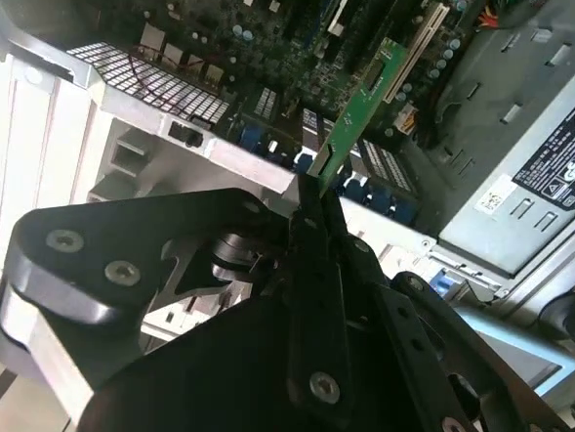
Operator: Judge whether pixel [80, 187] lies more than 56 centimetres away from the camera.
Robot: No
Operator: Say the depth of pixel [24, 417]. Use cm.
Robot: 148 centimetres
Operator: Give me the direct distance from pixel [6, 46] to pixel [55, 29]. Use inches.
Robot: 2 inches
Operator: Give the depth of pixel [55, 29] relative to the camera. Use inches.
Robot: 10 inches
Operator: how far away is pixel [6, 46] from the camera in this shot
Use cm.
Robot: 22 centimetres
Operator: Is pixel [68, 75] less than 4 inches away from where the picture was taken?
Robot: No
